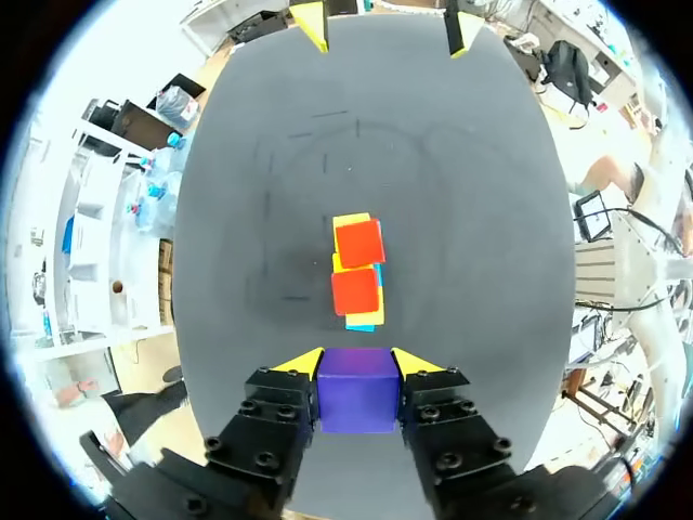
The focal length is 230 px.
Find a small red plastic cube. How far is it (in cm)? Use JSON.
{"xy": [354, 287], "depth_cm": 15.5}
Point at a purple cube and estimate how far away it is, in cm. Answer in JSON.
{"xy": [357, 378], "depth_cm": 7.7}
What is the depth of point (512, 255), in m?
0.249
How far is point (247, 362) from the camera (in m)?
0.291
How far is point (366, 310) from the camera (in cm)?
15.4
